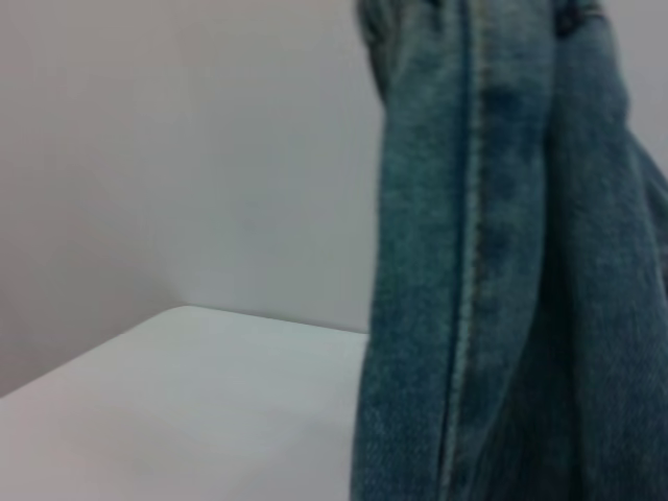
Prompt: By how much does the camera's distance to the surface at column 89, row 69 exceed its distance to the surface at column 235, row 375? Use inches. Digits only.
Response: 4.2

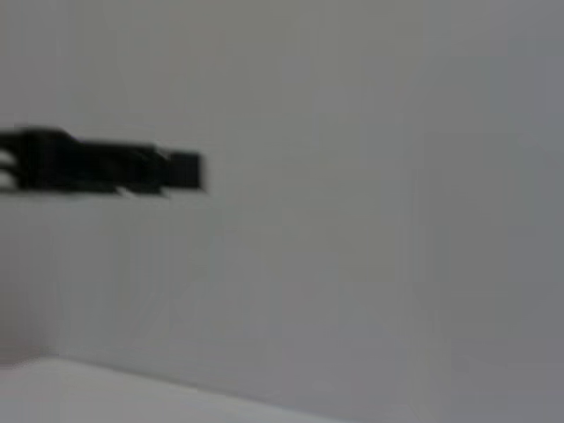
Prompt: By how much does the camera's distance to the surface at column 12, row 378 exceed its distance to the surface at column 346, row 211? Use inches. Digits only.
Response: 7.9

